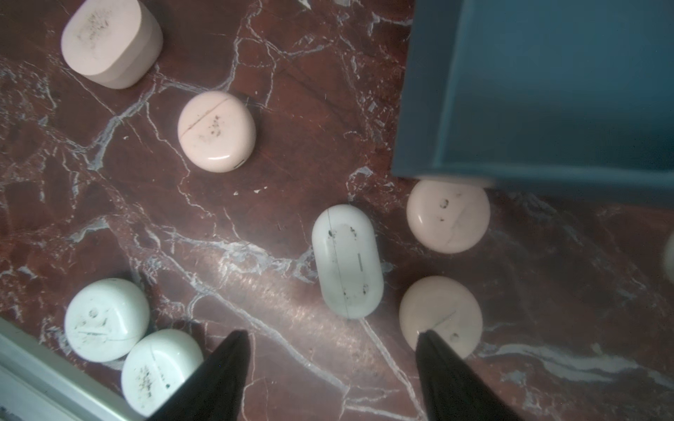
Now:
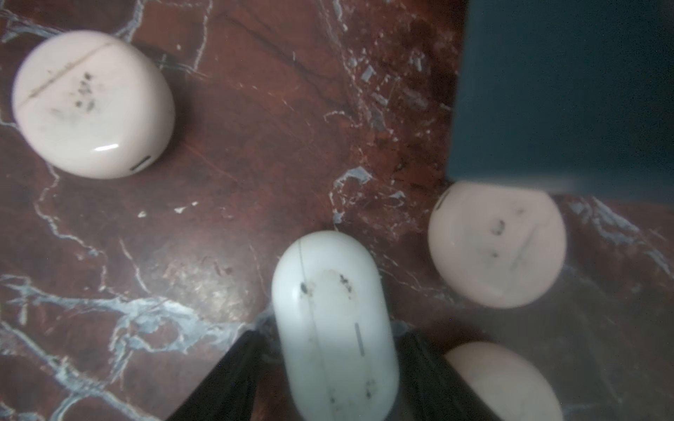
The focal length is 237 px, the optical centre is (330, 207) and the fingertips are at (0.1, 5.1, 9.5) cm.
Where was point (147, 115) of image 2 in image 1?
[245, 138]
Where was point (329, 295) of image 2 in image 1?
[344, 238]
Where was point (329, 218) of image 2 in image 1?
[345, 198]
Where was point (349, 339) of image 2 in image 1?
[354, 261]
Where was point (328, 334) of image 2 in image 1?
[343, 259]
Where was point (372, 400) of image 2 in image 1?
[366, 295]
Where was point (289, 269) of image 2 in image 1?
[322, 223]
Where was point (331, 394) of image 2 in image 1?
[344, 290]
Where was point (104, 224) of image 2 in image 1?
[214, 198]
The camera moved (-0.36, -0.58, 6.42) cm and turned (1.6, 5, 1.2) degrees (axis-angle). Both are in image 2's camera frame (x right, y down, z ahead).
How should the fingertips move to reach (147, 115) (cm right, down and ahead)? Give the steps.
Match in image 1: (245, 138)
Lens distortion: small
With the camera's turn undone = (245, 138) rotated by (-1.6, -5, -1.2) degrees = (220, 145)
Parallax in x = 220 − 147 = 73 px
Pixels from centre = 220 − 330 = -110 px
Depth = (focal length × move right − pixels from centre × move ahead) ÷ parallax = (237 × (-0.36) − (-110) × 6.42) ÷ 73 = (-85.32 − (-706.2)) ÷ 73 = 620.88 ÷ 73 = 8.5 cm
Right of the camera ≈ -6.6 cm
Down from the camera ≈ -3.1 cm
Offset = (right, down, depth) − fingertips = (-6.6, -3.1, 8.5) − (0.1, 5.1, 9.5) = (-6.7, -8.2, -1.0) cm
Between the fingers? no
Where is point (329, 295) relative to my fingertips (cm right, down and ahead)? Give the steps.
Match in image 1: (344, 238)
Lens distortion: small
With the camera's turn undone = (344, 238) rotated by (-1.6, -5, -1.2) degrees = (324, 245)
Parallax in y = 245 − 295 = -50 px
Pixels from centre = 245 − 207 = 38 px
Depth = (focal length × move down − pixels from centre × move ahead) ÷ parallax = (237 × (-0.58) − 38 × 6.42) ÷ (-50) = (-137.46 − 243.96) ÷ (-50) = -381.42 ÷ (-50) = 7.6 cm
Right of the camera = (x − centre x) × depth ÷ focal length = (329 − 330) × 7.6 ÷ 237 = 0.0 cm
Down from the camera = (y − centre y) × depth ÷ focal length = (295 − 207) × 7.6 ÷ 237 = 2.8 cm
Offset = (right, down, depth) − fingertips = (0.0, 2.8, 7.6) − (0.1, 5.1, 9.5) = (-0.1, -2.3, -1.9) cm
Between the fingers? no
